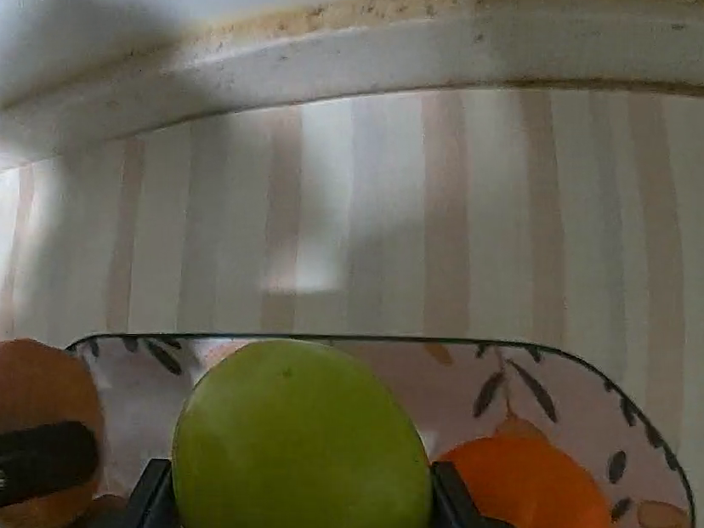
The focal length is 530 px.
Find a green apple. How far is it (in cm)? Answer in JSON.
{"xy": [300, 471], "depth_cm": 9.2}
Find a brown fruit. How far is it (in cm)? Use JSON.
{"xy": [21, 383], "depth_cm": 14.9}
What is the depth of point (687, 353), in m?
0.148
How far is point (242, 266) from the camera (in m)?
0.210
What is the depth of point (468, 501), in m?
0.096
